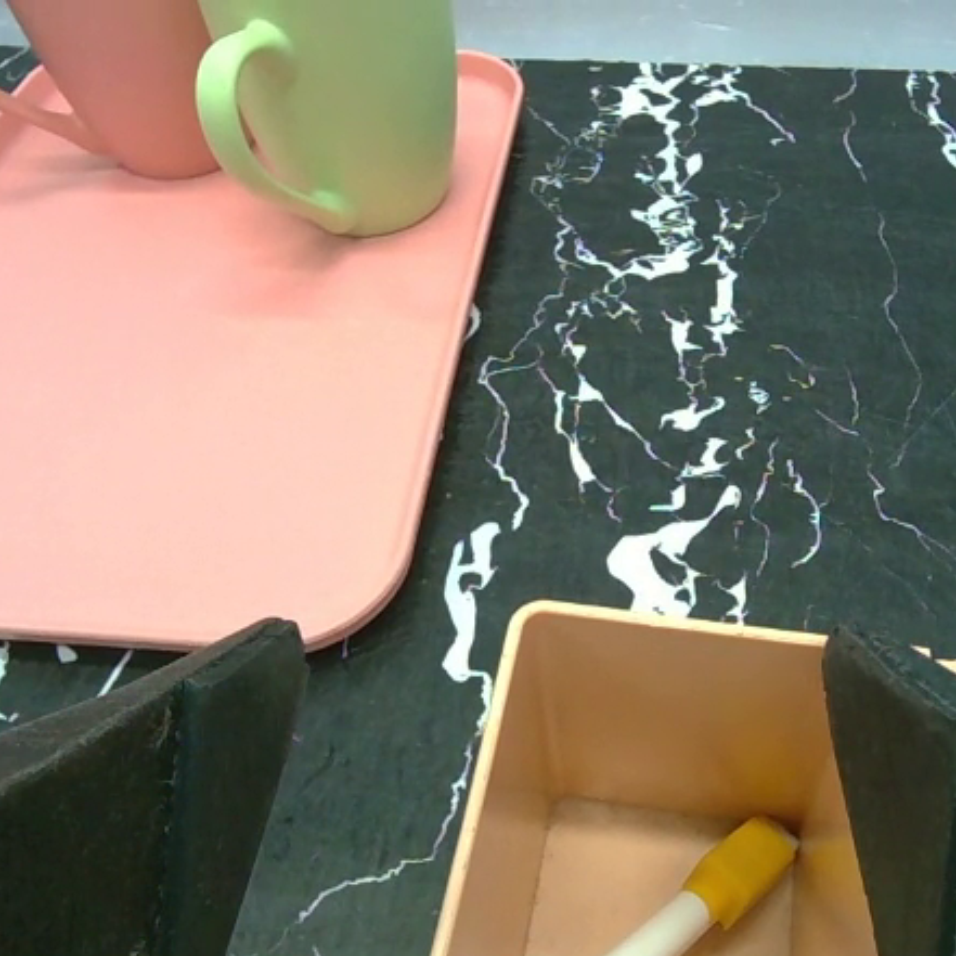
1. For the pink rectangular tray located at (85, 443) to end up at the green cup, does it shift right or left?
right
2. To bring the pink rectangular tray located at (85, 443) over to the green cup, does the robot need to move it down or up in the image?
up
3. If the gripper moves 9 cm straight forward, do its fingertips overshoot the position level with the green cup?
no
